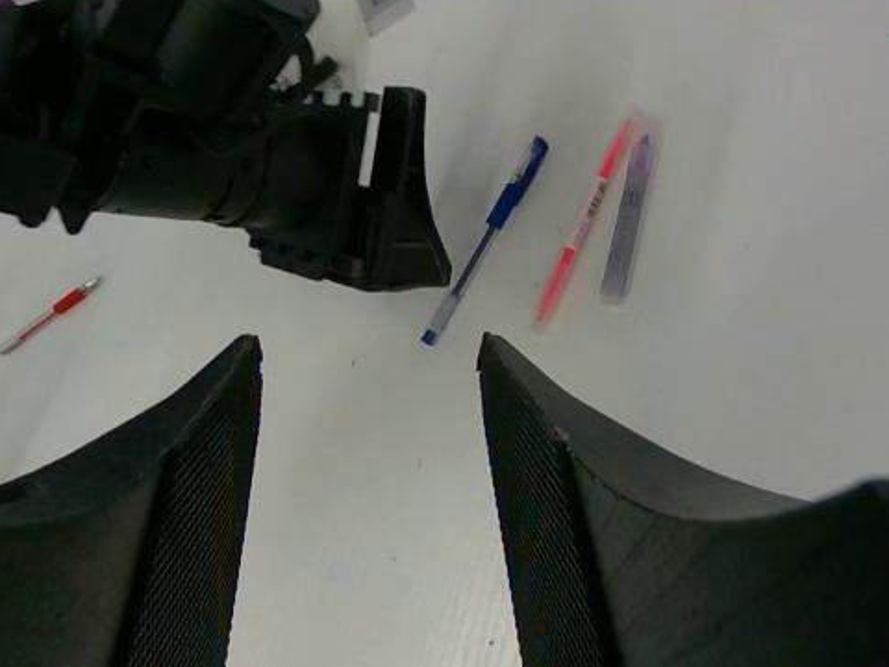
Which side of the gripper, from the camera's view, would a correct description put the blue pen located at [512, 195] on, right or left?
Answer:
right
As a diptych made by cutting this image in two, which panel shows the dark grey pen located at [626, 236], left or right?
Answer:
right
